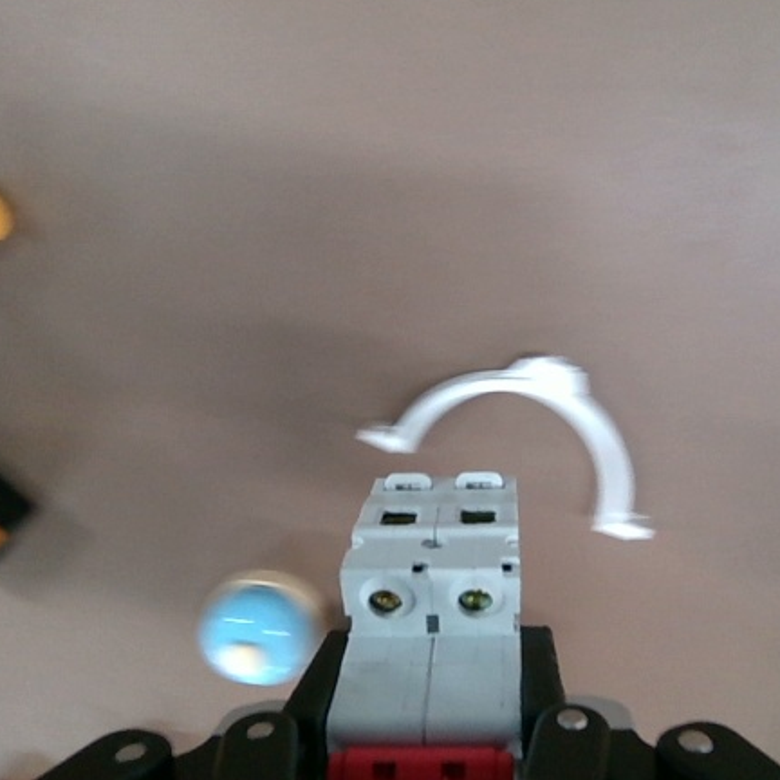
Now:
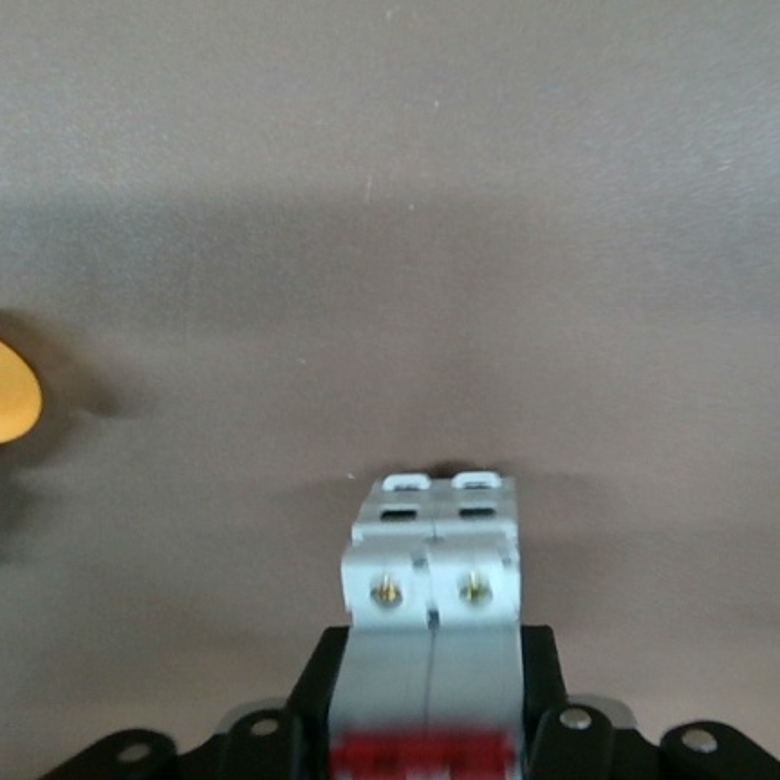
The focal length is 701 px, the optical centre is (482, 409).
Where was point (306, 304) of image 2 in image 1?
[137, 207]
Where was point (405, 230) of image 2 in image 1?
[187, 182]
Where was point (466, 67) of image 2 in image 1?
[222, 112]
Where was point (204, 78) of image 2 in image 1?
[103, 91]
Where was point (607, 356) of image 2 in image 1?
[275, 264]
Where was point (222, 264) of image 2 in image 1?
[100, 179]
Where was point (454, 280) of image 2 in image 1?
[207, 211]
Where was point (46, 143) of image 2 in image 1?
[26, 104]
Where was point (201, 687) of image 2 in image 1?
[60, 395]
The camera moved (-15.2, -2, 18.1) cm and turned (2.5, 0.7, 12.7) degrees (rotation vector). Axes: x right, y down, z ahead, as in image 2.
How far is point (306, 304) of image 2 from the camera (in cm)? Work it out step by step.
Same point in image 1: (137, 207)
Lens distortion: small
With the camera's turn undone = (137, 207) rotated by (-2.5, -0.7, -12.7) degrees = (97, 319)
Parallax in x = 97 - 306 = -209 px
Pixels from centre = 97 - 482 = -385 px
Depth = (focal length × move right - pixels from centre × move ahead) / parallax = (701 × (-15.2) - (-385) × 18.1) / (-209) = (-10655.2 - (-6968.5)) / (-209) = -3686.7 / (-209) = 17.6 cm
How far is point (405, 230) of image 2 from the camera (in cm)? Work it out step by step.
Same point in image 1: (187, 182)
Lens distortion: small
With the camera's turn undone = (187, 182) rotated by (-2.5, -0.7, -12.7) degrees = (141, 284)
Parallax in x = 141 - 405 = -264 px
Pixels from centre = 141 - 482 = -341 px
Depth = (focal length × move right - pixels from centre × move ahead) / parallax = (701 × (-15.2) - (-341) × 18.1) / (-264) = (-10655.2 - (-6172.1)) / (-264) = -4483.1 / (-264) = 17.0 cm
